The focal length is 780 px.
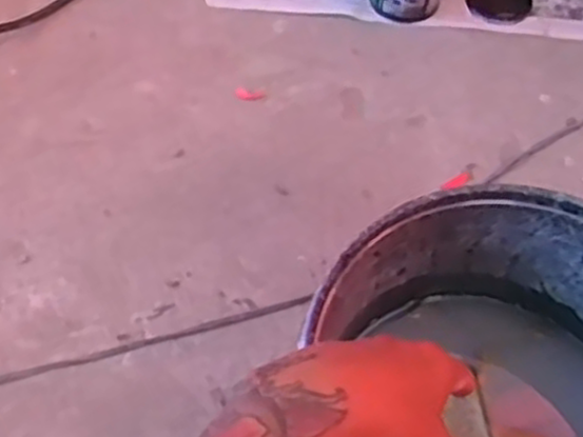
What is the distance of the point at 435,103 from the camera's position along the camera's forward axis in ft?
3.452

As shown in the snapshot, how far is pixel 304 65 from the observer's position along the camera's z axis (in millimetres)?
1093

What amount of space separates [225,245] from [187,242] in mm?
46

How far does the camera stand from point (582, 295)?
2.202 ft

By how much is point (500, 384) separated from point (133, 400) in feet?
1.353

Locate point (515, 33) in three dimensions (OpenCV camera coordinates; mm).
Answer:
(324, -271, 1130)

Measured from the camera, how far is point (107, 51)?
3.641 ft

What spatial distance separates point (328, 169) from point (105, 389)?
378 millimetres

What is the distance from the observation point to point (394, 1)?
1.111 metres

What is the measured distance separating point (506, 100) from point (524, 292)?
0.431 m

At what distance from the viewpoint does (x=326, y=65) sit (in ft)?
3.594

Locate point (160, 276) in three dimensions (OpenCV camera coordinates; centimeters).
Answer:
(-15.5, 6.6, 92.7)

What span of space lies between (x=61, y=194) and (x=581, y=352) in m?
0.628

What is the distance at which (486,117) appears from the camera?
104.3 centimetres

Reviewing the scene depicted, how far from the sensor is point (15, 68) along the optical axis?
108.1cm

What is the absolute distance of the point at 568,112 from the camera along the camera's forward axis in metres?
1.055

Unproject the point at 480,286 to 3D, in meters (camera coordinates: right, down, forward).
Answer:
(0.168, 0.059, 0.717)
